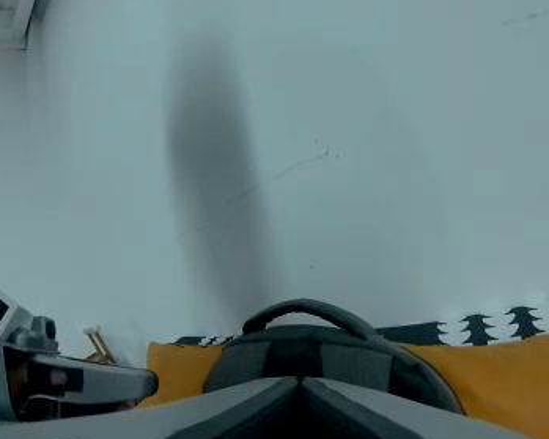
### what is distance of the spot at pixel column 228, row 145 to the camera
Reply in plain English.
I'd say 17.2 inches.

### what is distance of the spot at pixel column 239, row 151 to the camera
Reply in plain English.
I'd say 16.8 inches.

### what is distance of the spot at pixel column 269, row 121 to the camera
Reply in plain English.
I'd say 15.1 inches.

